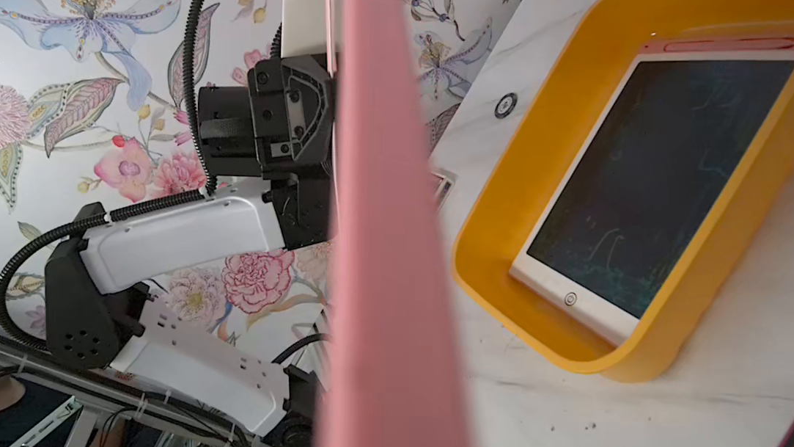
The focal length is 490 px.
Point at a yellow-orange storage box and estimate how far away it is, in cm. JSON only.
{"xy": [572, 89], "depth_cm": 54.6}
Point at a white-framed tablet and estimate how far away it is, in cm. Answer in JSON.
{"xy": [663, 187], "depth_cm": 44.8}
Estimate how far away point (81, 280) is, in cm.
39.8
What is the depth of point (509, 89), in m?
0.74
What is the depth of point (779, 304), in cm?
34.2
